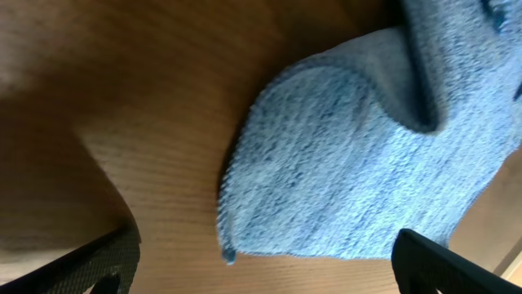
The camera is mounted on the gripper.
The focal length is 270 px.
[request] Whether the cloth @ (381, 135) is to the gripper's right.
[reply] Yes.
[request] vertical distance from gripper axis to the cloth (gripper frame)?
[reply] 17 millimeters up.
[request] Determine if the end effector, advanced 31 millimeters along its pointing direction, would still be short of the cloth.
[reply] Yes.
